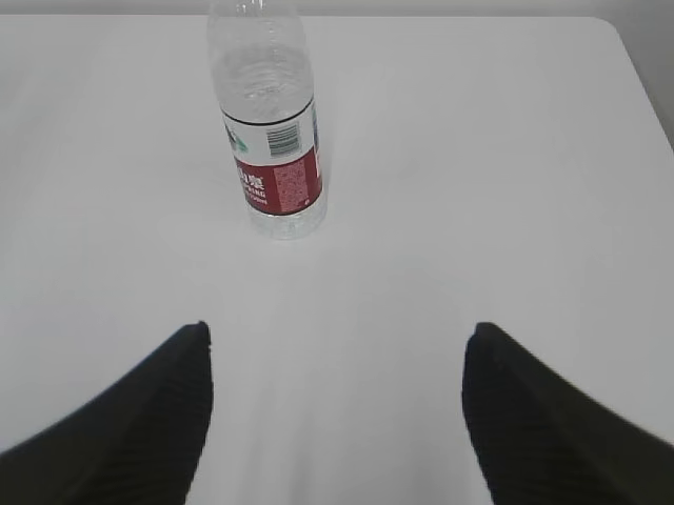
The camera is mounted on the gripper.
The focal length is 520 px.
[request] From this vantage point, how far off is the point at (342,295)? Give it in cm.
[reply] I'd say 38.4 cm.
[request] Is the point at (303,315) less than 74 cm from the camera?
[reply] yep
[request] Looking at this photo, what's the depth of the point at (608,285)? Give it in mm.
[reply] Its depth is about 381 mm.
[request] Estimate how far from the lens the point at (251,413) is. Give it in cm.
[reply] The camera is 33.2 cm from the point at (251,413).
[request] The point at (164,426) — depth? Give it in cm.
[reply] About 8.9 cm.
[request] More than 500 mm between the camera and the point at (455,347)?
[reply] nope
